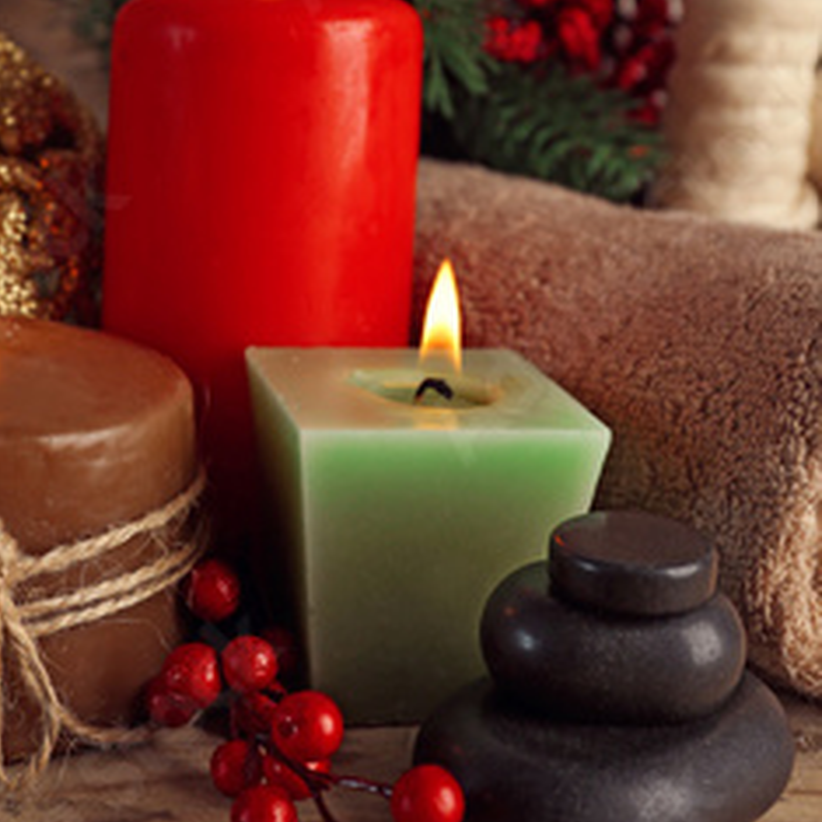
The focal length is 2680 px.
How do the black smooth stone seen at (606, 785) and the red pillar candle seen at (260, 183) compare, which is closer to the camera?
I'd say the black smooth stone.

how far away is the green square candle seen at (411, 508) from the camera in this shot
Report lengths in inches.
I'd estimate 19.6 inches.

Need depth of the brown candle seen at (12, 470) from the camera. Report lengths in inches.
Approximately 19.0 inches.

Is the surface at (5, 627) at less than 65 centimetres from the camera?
yes

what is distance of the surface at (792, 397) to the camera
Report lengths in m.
The depth is 0.519 metres.

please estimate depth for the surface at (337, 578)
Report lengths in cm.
Somewhere near 50.2 centimetres.

